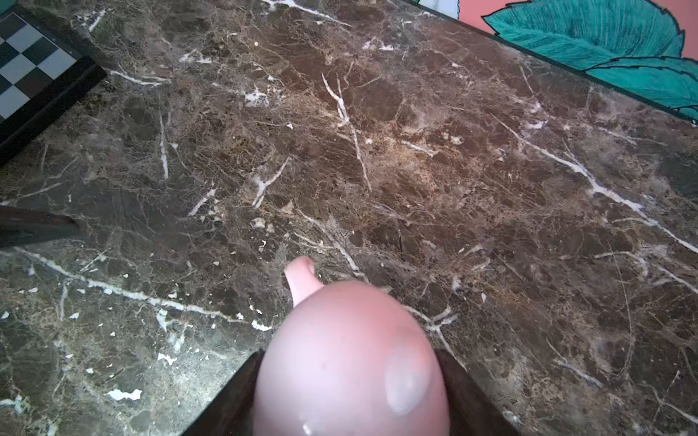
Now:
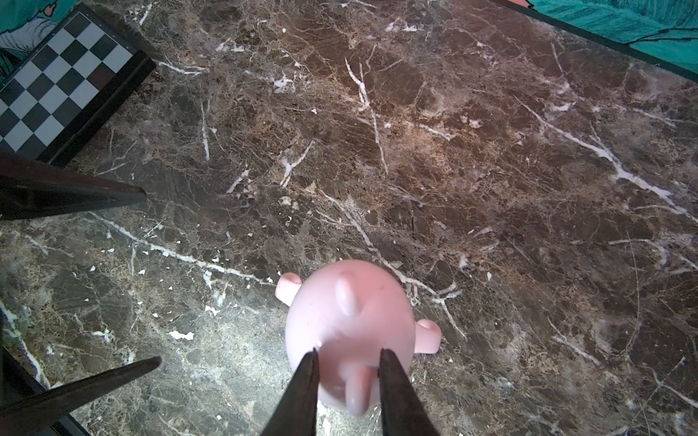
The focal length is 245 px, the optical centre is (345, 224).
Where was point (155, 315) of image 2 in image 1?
[89, 371]
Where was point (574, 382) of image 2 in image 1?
[580, 409]
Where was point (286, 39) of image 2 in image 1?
[258, 52]
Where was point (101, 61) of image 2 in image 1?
[36, 66]
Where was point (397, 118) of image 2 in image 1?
[378, 134]
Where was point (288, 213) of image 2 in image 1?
[262, 237]
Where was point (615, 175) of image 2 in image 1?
[591, 190]
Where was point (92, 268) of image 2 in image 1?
[4, 315]
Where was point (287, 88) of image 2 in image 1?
[260, 101]
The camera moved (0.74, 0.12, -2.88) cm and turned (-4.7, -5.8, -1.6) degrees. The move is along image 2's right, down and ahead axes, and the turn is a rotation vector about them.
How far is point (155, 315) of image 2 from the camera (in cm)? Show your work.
Same point in image 1: (89, 371)
Lens distortion: small, but non-square pixels can throw off triangulation
Estimated depth ≈ 29.6 cm
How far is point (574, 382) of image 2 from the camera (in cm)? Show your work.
Same point in image 1: (580, 409)
Lens distortion: small, but non-square pixels can throw off triangulation
Estimated depth ≈ 25.0 cm
